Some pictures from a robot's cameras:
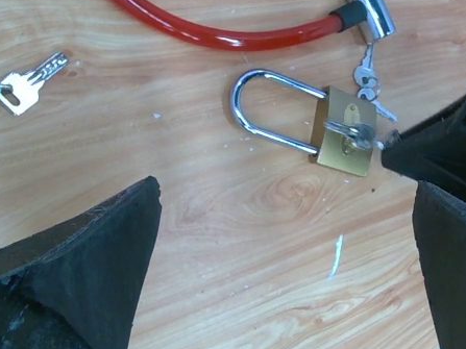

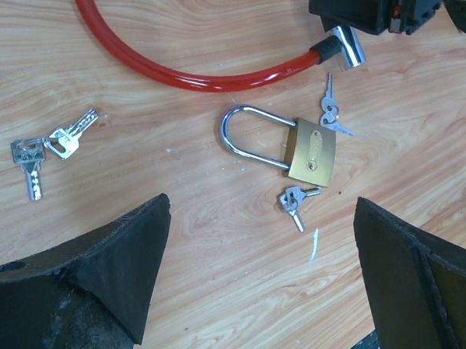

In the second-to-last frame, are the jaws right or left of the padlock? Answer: left
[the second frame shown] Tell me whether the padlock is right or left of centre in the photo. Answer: right
